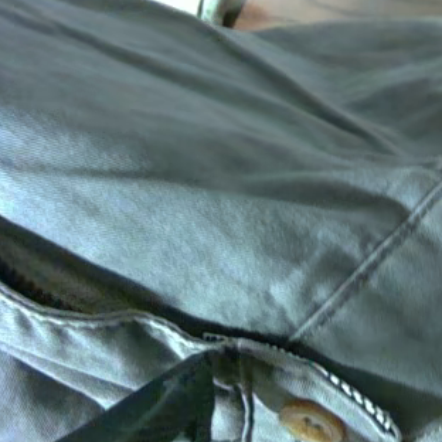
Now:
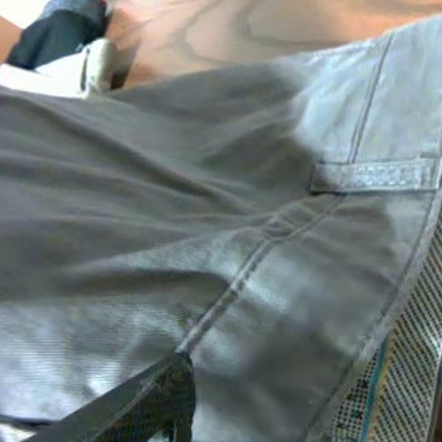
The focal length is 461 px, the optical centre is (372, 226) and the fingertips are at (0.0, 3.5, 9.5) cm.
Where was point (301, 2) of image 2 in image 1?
out of view
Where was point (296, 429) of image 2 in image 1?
out of view
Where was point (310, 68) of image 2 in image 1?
out of view
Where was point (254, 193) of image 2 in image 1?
[403, 141]
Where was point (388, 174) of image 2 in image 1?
out of view
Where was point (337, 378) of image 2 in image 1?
out of view
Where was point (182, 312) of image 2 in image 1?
[364, 234]
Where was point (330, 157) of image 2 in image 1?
out of view
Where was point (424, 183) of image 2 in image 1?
out of view
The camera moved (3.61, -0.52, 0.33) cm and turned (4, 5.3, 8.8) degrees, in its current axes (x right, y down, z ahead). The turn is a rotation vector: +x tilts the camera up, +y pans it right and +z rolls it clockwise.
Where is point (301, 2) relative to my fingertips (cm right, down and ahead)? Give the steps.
In image 1: out of view, so can't triangulate
Depth by eye ≈ 28.6 cm
Right of the camera = (x - centre x) · depth / focal length = (301 - 372) · 28.6 / 461 = -4.4 cm
Down from the camera = (y - centre y) · depth / focal length = (2 - 226) · 28.6 / 461 = -13.9 cm
From the fingertips = (right, down, depth) - fingertips = (-4.4, -13.9, 28.6) - (0.0, 3.5, 9.5) = (-4.4, -17.4, 19.1) cm
Between the fingers? no
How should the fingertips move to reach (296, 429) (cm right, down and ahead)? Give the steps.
In image 1: out of view, so can't triangulate
Depth by eye ≈ 10.5 cm
Right of the camera = (x - centre x) · depth / focal length = (296 - 372) · 10.5 / 461 = -1.7 cm
Down from the camera = (y - centre y) · depth / focal length = (429 - 226) · 10.5 / 461 = 4.6 cm
From the fingertips = (right, down, depth) - fingertips = (-1.7, 4.6, 10.5) - (0.0, 3.5, 9.5) = (-1.7, 1.1, 1.0) cm
Between the fingers? maybe
